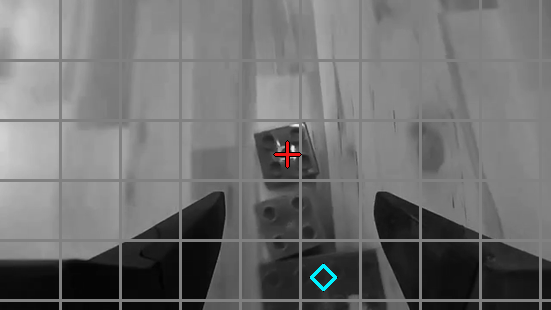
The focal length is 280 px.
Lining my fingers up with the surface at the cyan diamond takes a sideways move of 11 mm to the right.
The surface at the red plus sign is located 54 mm from the end effector's fingertips.
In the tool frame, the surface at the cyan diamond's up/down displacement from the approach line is 42 mm down.
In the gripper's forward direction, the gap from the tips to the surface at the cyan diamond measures 6 mm.
